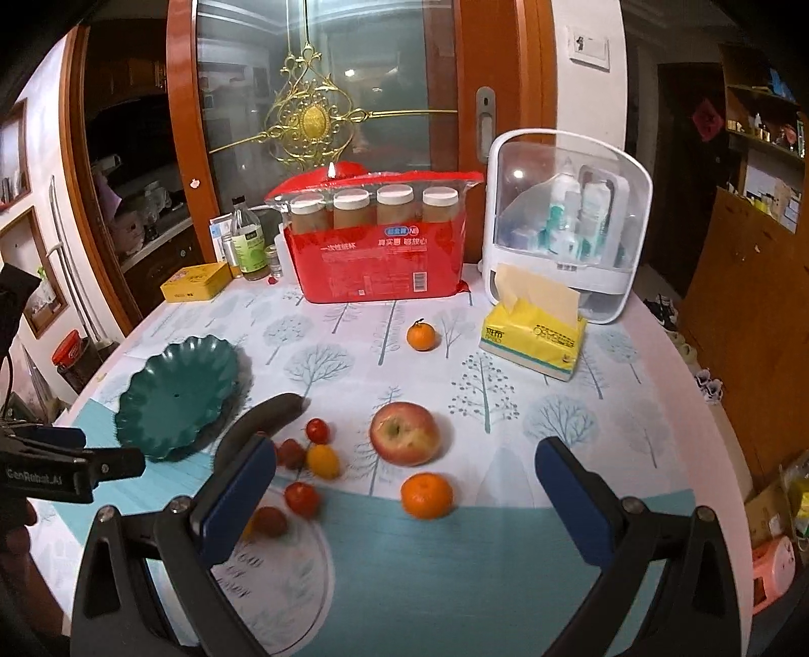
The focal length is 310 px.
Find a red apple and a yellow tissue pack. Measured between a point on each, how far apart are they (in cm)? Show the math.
Red apple: pixel (403, 432), depth ≈ 27.3 cm
Yellow tissue pack: pixel (535, 327), depth ≈ 37.0 cm
Gap across the image ≈ 19.7 cm
Depth gap = 37.0 - 27.3 = 9.7 cm
Total distance = √(gap across the image² + depth gap²) = √(19.7² + 9.7²) = 22.0 cm
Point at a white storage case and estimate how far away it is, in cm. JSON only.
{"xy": [524, 165], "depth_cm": 38.5}
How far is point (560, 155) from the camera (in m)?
0.384
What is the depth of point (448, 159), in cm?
54.6
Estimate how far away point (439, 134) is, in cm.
51.5
